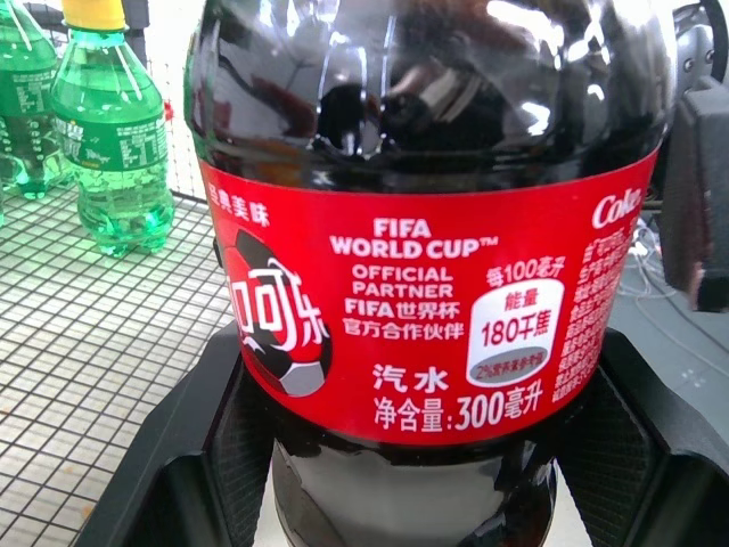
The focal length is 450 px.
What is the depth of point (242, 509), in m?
0.069
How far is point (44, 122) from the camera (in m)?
0.316
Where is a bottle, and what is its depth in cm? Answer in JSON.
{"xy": [453, 378], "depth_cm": 5.4}
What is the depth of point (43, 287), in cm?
28.6
